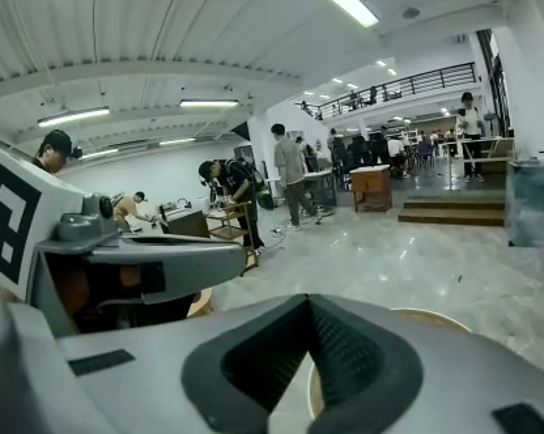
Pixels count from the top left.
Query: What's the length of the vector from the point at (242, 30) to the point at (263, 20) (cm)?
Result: 29.6 cm
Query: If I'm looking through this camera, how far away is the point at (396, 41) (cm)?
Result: 185.0 cm
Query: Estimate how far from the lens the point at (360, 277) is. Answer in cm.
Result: 160.6 cm
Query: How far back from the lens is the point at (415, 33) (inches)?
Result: 62.9 in
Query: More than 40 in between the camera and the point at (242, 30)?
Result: yes
